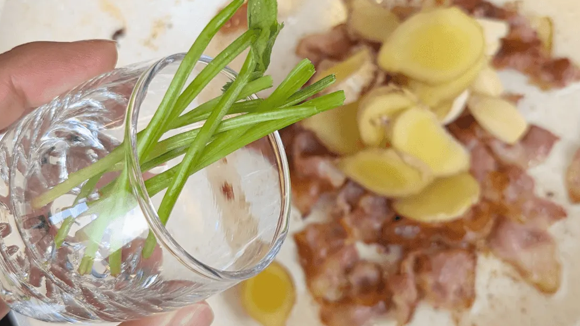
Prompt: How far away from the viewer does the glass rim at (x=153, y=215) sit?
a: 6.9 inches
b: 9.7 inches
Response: a

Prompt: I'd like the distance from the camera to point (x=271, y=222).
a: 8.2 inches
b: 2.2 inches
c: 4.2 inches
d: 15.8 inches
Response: a

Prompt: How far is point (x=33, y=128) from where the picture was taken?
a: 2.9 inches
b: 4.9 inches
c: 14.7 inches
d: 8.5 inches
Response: d

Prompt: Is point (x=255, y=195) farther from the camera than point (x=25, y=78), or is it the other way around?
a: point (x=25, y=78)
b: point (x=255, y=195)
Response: a

